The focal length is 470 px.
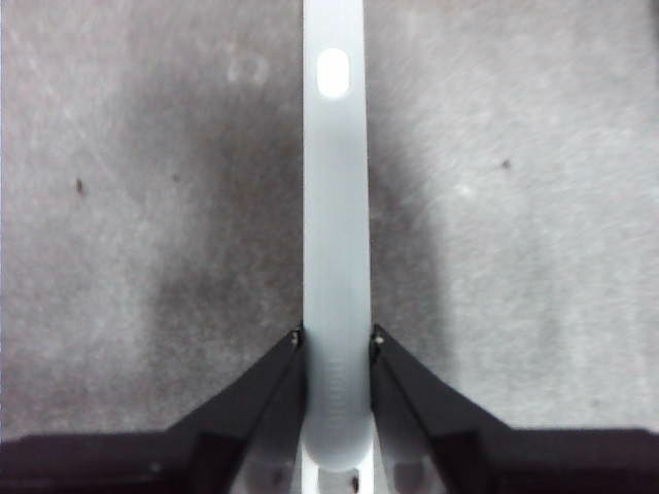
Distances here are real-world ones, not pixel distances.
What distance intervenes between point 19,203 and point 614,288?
0.201 metres

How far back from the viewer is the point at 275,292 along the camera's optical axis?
149 mm

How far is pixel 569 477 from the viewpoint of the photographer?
2.06 inches

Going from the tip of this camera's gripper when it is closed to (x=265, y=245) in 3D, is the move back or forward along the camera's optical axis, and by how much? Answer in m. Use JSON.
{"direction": "forward", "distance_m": 0.019}

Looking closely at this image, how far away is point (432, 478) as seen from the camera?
0.253 feet

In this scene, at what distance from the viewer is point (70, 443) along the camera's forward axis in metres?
0.056

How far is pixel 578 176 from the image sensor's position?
0.178m

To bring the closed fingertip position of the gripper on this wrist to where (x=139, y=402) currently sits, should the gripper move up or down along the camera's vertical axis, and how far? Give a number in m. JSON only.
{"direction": "down", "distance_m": 0.018}

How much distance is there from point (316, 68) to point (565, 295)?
0.116 metres

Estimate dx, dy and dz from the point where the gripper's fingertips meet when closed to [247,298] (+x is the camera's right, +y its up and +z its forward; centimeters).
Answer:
(-2.8, 1.1, 1.5)

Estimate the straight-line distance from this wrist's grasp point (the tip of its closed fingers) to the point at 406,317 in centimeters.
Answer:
3.2

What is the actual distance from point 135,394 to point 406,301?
88 mm

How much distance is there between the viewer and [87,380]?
0.442 ft

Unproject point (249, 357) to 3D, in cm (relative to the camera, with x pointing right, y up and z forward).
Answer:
(-2.7, -3.4, 14.4)

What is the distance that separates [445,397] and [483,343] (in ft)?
0.243

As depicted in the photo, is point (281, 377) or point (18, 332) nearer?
point (281, 377)

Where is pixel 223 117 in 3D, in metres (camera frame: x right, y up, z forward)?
(-0.038, 0.044, 0.159)

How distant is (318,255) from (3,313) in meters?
0.094

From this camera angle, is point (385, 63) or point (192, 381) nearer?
point (192, 381)

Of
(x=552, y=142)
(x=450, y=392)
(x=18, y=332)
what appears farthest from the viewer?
(x=552, y=142)

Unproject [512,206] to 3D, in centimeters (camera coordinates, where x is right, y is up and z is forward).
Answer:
(6.4, 1.5, 17.1)

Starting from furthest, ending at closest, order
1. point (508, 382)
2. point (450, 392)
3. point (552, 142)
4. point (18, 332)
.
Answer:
1. point (552, 142)
2. point (508, 382)
3. point (18, 332)
4. point (450, 392)

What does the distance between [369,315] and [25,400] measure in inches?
3.91

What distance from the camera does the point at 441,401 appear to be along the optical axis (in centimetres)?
8.8

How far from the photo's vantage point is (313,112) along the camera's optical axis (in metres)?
0.123

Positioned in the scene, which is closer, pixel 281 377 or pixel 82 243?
pixel 281 377

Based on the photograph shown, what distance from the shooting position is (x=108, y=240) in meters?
0.144
